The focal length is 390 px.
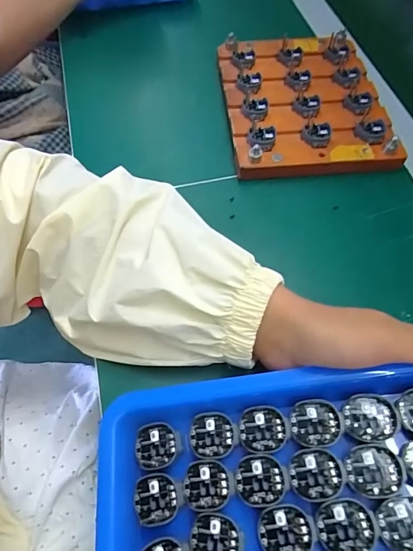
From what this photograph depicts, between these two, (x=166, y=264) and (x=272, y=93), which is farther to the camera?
(x=272, y=93)

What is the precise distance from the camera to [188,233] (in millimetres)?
247

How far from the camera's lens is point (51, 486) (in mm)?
330

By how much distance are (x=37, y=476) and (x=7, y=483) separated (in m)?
0.023

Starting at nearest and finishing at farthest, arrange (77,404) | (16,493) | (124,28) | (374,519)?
(374,519) < (16,493) < (77,404) < (124,28)

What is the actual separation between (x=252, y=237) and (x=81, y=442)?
0.786 ft

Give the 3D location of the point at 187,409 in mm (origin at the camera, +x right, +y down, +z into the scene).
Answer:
(-12, 80, 231)

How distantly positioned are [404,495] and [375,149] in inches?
10.93

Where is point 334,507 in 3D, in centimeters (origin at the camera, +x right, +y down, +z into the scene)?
(6.6, 12.0, 20.2)

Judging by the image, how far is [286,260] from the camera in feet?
1.067

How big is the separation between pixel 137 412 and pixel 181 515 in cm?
6.0

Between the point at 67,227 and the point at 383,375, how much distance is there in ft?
0.700

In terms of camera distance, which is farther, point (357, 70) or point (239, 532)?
point (357, 70)

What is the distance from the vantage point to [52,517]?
33.6cm

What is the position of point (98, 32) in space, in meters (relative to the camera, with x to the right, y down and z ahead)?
(-0.132, -0.296, 0.476)

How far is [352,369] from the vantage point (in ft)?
0.713

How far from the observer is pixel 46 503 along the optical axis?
12.89 inches

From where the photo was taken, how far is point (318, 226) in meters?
0.334

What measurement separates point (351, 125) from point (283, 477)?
31.1 centimetres

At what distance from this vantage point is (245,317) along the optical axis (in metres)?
0.232

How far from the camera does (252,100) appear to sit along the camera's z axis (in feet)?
1.254

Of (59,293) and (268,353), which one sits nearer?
(268,353)

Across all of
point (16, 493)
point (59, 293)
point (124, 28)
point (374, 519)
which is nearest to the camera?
point (374, 519)
